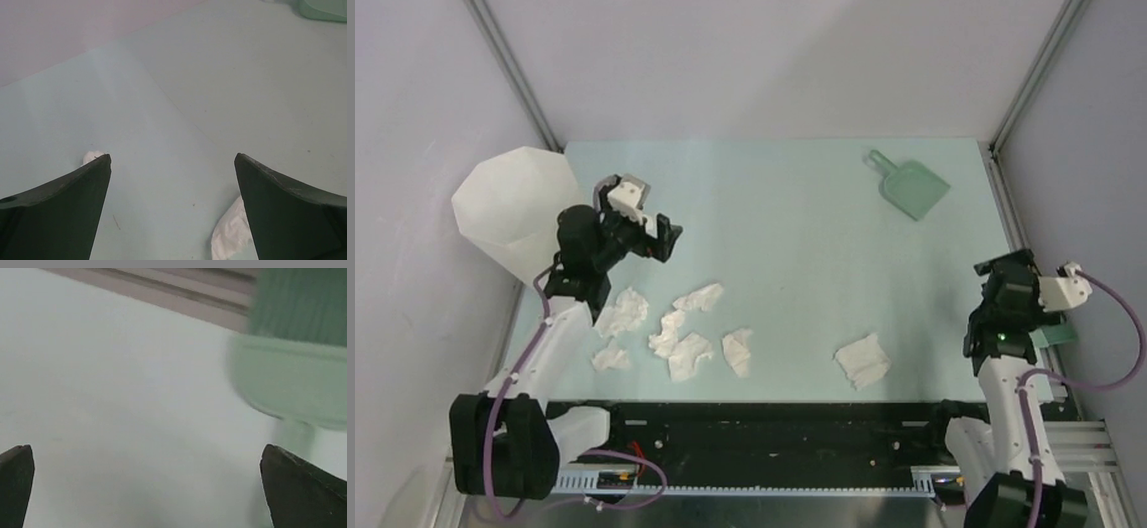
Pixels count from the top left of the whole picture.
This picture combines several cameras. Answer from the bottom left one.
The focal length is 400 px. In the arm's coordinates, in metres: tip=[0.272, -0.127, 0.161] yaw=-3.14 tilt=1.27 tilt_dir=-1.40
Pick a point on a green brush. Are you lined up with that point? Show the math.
Green brush: at (337, 359)
Going straight down, the gripper lands at: (243, 490)
Gap right in the picture: about 0.071 m
Gap up in the picture: about 0.084 m
Picture right, in the arm's axes = (cos(yaw), sin(yaw)) = (cos(-3.14), sin(-3.14)) = (-1.000, -0.002)
Picture up, in the arm's axes = (-sin(yaw), cos(yaw)) = (0.002, -1.000)
Move = gap right * picture right + gap up * picture up = 0.071 * (-1.000, -0.002) + 0.084 * (0.002, -1.000) = (-0.071, -0.084) m
Target = tip + move = (0.272, -0.127) + (-0.071, -0.084) = (0.201, -0.211) m
Length of the move = sqrt((-0.071)^2 + (-0.084)^2) = 0.110 m
Lined up (within 0.02 m)? 0.110 >= 0.02, so no
